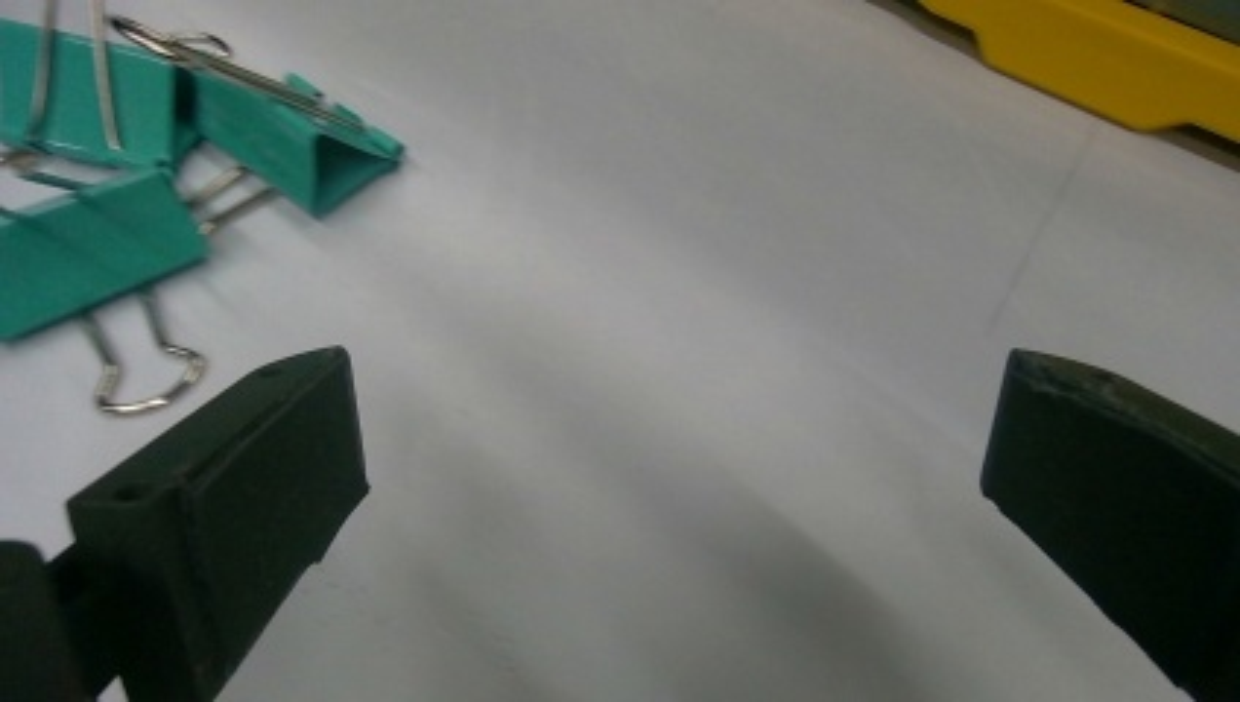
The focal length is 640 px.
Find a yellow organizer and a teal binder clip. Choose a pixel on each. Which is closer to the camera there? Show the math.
Yellow organizer: pixel (1109, 54), depth ≈ 18.1 cm
Teal binder clip: pixel (109, 238), depth ≈ 12.1 cm
Compare the depths: 12.1 < 18.1
Closer to the camera: teal binder clip
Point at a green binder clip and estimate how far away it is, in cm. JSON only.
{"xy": [293, 138], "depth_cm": 13.3}
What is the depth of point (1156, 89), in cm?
18.0
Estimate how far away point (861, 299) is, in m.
0.15
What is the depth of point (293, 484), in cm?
7.2
